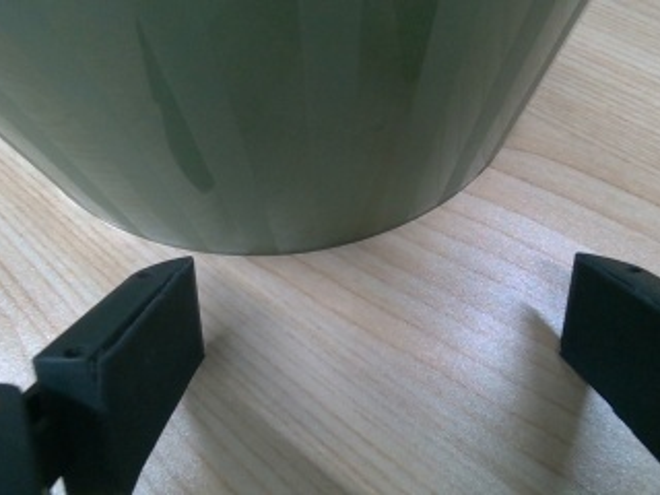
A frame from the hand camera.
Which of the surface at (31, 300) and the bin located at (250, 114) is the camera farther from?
It's the surface at (31, 300).
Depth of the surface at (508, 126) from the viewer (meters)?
Close to 0.110 m.
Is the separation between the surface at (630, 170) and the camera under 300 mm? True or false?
true
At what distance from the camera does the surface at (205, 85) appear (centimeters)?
Its depth is about 6.4 cm.
